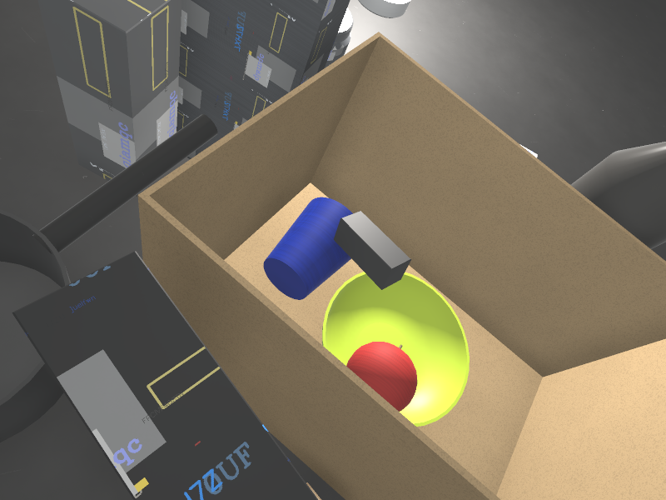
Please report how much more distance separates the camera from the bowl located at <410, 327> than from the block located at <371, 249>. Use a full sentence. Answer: In this image, the bowl located at <410, 327> is behind the block located at <371, 249> by roughly 4.0 in.
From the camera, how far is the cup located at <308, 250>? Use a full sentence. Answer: Along the camera's viewing axis, the cup located at <308, 250> is 17.2 in out.
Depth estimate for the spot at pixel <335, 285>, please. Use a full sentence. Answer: Along the camera's viewing axis, the spot at pixel <335, 285> is 20.0 in out.
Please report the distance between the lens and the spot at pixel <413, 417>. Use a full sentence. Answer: The spot at pixel <413, 417> is at a depth of 17.3 in.
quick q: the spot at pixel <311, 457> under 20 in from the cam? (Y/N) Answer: Y.
